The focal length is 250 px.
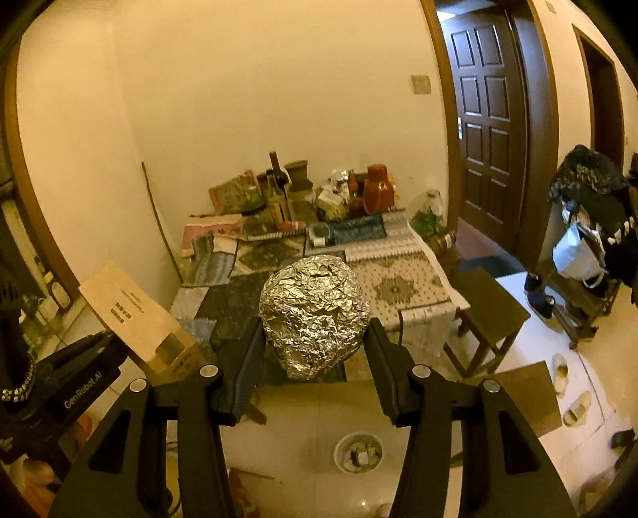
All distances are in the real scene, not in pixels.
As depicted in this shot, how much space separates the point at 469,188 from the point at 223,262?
6.703 feet

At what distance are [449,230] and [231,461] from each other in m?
1.42

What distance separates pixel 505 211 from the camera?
1393mm

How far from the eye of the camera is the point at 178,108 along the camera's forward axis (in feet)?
2.65

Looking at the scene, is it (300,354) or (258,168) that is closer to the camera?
(300,354)

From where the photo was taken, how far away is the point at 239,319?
0.55 meters

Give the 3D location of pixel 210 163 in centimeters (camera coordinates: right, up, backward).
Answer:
(-45.1, 45.0, -97.0)

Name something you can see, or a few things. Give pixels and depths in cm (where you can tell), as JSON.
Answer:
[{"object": "crumpled aluminium foil ball", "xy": [315, 315], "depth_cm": 9.9}, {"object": "white bowl", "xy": [358, 452], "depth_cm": 68.9}, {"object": "cardboard box", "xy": [132, 315]}]

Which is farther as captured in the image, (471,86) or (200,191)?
(471,86)

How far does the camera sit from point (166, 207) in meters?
1.09

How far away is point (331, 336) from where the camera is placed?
3.81 inches

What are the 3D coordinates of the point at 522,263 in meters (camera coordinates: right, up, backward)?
(1.583, 0.005, -1.333)

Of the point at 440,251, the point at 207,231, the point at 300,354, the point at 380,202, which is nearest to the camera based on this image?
the point at 300,354

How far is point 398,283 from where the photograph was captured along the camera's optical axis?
0.53 m

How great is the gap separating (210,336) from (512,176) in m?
1.95

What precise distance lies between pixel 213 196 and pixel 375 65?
911mm

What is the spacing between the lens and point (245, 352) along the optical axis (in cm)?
8.5

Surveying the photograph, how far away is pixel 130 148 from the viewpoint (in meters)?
0.87
